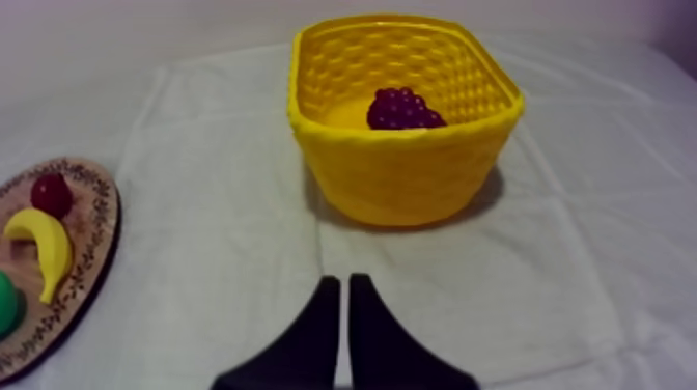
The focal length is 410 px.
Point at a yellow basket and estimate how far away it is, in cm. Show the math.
Location: (402, 176)
Edges: (289, 120), (516, 120)
Span in the image = 516 - 289 = 227 px
Physical span ~ 15.7 cm
Depth = focal length * physical span / span in the image = 410 * 15.7 / 227 = 28.4 cm
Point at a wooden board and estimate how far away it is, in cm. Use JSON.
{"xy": [90, 222], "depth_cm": 33.3}
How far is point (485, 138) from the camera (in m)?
0.263
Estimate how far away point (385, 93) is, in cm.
38.5
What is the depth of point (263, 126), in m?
0.439
